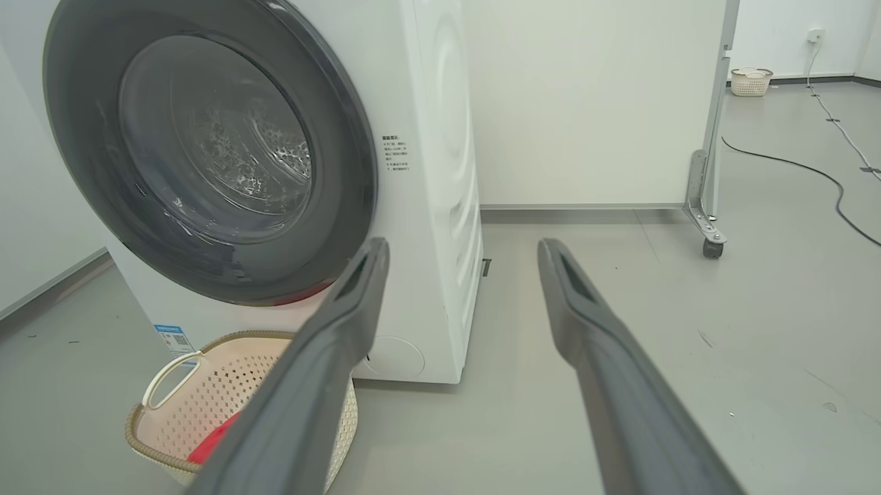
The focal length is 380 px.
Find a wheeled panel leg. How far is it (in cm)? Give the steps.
Location: (713, 247)
Edge pixels: (692, 164), (713, 257)
Size in pixels = √((713 - 692)² + (257 - 164)²) = 95 px
Actual size ≈ 24.3 cm
Distance = focal length × actual size / size in pixels = 380 × 24.3 / 95 = 97.2 cm
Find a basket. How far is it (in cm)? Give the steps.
Location: (166, 427)
Edge pixels: (151, 460), (242, 331)
Size in pixels = √((242 - 151)² + (460 - 331)²) = 158 px
Actual size ≈ 22.2 cm
Distance = focal length × actual size / size in pixels = 380 × 22.2 / 158 = 53.4 cm
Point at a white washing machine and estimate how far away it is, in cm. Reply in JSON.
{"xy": [239, 62], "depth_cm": 45.6}
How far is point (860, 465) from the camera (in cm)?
47.2
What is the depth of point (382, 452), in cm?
59.5
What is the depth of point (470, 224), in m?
0.791
